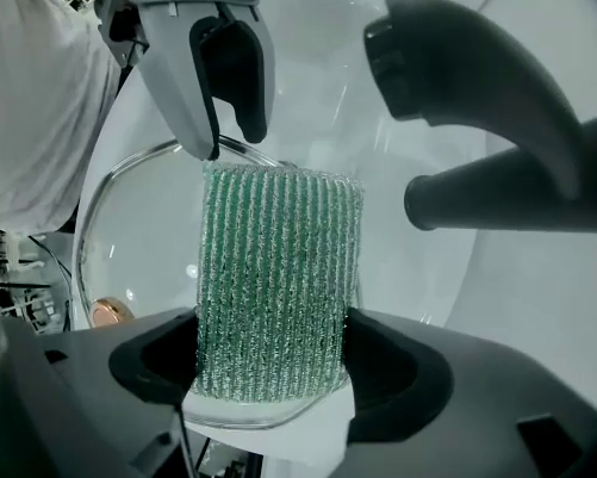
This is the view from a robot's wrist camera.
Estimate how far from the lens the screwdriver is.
I can't tell, because I don't see any screwdriver.
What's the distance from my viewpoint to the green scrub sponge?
9.4 cm
